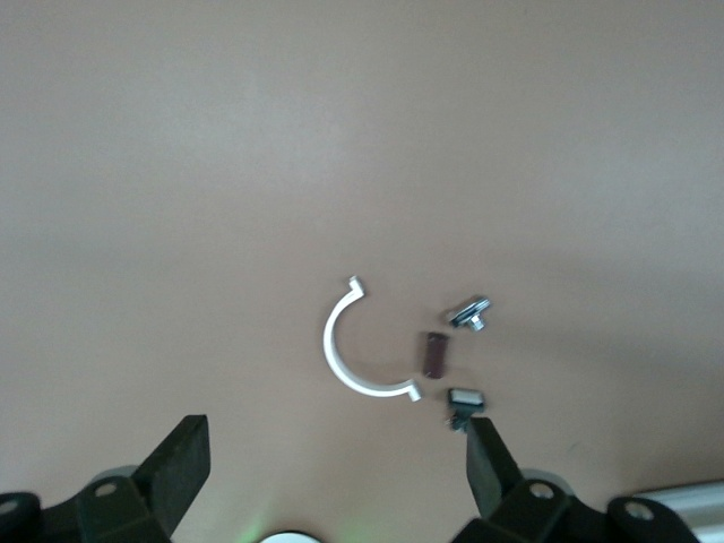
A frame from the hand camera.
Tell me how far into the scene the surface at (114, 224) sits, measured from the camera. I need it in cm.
64.6 cm

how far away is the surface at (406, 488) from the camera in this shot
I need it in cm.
68.4 cm

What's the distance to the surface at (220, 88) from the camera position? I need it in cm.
59.3 cm

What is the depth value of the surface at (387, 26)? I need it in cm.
55.7 cm

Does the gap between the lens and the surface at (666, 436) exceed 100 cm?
No

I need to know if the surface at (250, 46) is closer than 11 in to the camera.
No

